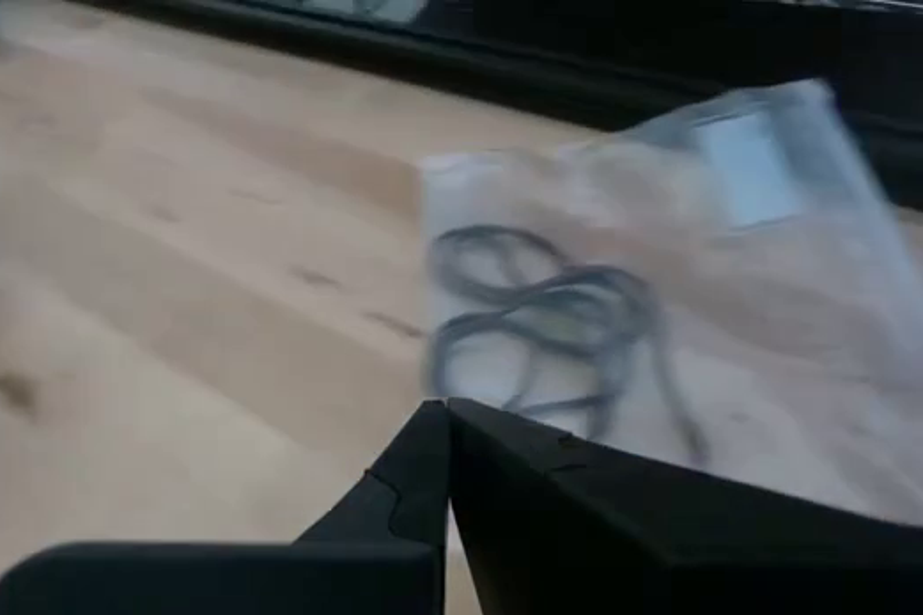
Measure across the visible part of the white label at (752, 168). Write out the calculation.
Real span ≈ 2.3 cm
Endpoints: (718, 181), (782, 157)
Span in the image = √((782 − 718)² + (181 − 157)²) = 68 px
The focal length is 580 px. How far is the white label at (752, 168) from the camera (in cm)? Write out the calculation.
Depth = focal length × real span / span in the image = 580 × 2.3 / 68 = 19.6 cm
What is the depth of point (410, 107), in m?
0.28
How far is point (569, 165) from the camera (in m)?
0.24
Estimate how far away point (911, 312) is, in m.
0.17
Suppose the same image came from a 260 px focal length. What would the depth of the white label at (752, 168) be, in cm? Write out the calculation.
Depth = focal length × real span / span in the image = 260 × 2.3 / 68 = 8.8 cm
